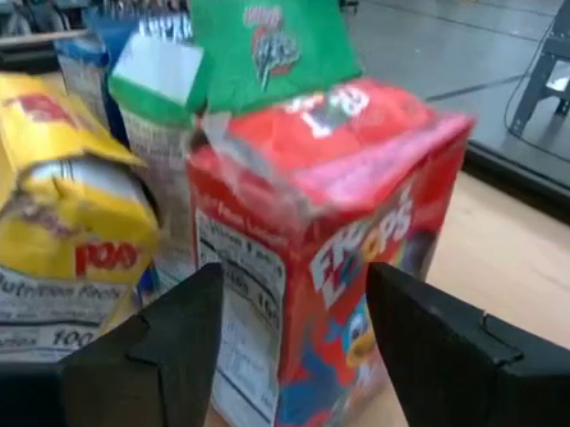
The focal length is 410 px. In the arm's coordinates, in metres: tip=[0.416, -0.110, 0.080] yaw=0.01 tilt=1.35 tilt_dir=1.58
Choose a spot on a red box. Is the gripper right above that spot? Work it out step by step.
Red box: at (335, 219)
Spot straight below the gripper: (294, 278)
Offset right in the image ≈ 0.005 m
Offset up in the image ≈ -0.014 m (measured in the arm's xy plane; from this camera angle, the point appears above the landing spot)
Image right, in the arm's axes = (cos(yaw), sin(yaw)) = (cos(0.01), sin(0.01)) = (1.000, 0.010)
Image up, in the arm's axes = (-sin(yaw), cos(yaw)) = (-0.010, 1.000)
Move = offset right × image right + offset up × image up = 0.005 × (1.000, 0.010) + (-0.014) × (-0.010, 1.000) = (0.005, -0.014) m
Goal = tip + move = (0.416, -0.110) + (0.005, -0.014) = (0.421, -0.124) m
Distance to move = √(0.005² + (-0.014)²) = 0.015 m
Lined up (within 0.02 m)? 0.015 < 0.02, so yes
